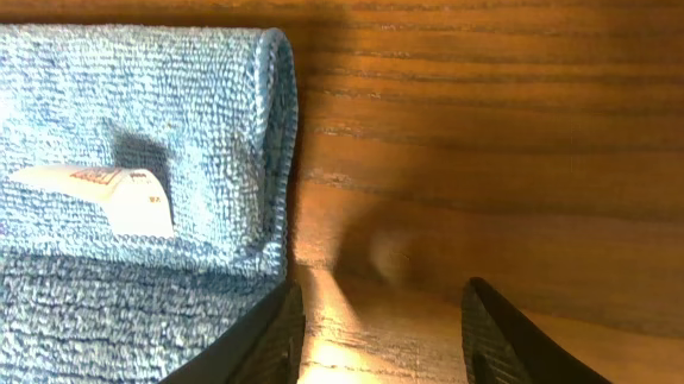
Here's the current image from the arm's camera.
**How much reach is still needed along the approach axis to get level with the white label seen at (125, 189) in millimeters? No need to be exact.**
10 mm

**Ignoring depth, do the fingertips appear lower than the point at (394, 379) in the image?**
No

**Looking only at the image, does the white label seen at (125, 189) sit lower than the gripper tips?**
No

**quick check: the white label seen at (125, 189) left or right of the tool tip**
Left

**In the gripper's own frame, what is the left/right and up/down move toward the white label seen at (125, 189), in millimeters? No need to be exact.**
Left: 61 mm, then up: 28 mm

